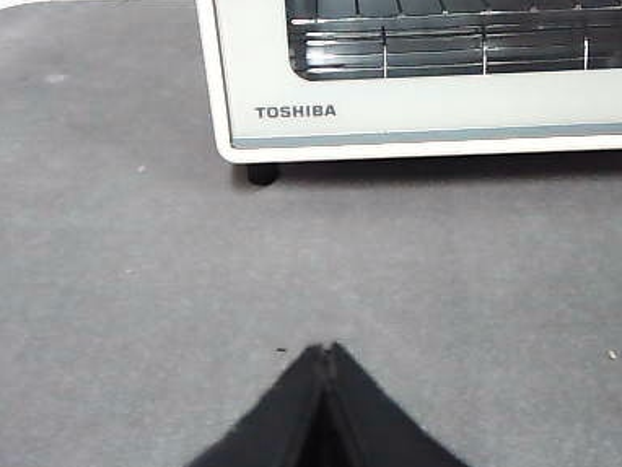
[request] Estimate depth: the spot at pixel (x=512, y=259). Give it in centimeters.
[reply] 34.9 cm
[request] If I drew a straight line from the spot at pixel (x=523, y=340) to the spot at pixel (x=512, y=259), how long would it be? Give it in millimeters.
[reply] 57 mm
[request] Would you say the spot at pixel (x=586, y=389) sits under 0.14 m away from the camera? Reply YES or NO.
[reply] NO
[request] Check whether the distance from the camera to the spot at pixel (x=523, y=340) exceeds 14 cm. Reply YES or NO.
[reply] YES
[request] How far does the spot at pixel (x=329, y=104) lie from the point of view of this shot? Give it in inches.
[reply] 14.9 in
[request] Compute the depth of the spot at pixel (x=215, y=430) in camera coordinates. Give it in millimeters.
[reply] 274 mm
